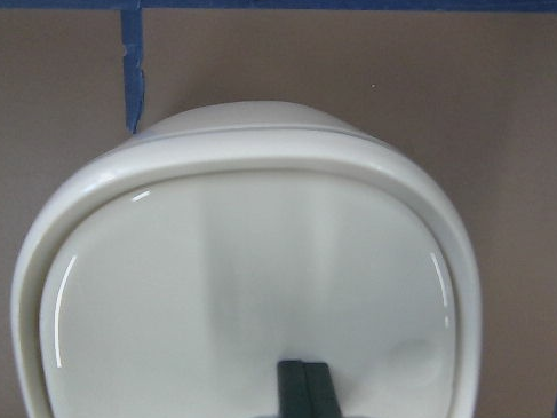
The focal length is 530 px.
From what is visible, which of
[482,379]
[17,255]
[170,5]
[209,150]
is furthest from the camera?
[482,379]

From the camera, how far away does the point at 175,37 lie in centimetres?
24.7

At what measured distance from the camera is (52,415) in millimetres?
154

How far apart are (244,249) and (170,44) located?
145mm

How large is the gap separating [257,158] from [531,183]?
0.20m

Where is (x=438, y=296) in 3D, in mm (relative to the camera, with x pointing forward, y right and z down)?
(146, 44, 24)

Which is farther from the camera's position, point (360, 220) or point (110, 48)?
point (110, 48)

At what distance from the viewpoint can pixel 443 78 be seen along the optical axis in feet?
0.85

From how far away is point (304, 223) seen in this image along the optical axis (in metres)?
0.14

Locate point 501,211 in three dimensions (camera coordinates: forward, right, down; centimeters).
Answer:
(27.9, 11.7, 0.1)

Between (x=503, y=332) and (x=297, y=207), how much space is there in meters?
0.21

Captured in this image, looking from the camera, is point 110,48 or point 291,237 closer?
point 291,237

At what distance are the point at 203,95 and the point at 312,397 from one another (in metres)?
0.17

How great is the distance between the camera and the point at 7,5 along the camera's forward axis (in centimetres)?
23.9

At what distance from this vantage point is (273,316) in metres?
0.15

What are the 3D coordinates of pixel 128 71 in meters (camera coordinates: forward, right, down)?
(0.250, -0.072, -0.066)

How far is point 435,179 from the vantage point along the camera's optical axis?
273 mm

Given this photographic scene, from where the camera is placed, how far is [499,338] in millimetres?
301

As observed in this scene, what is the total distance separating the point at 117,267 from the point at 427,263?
0.08 m

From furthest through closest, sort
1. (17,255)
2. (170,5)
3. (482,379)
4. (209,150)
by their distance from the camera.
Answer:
(482,379), (17,255), (170,5), (209,150)

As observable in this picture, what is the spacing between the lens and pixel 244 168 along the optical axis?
0.14m

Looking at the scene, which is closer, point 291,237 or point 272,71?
point 291,237

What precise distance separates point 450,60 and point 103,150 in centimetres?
17.6
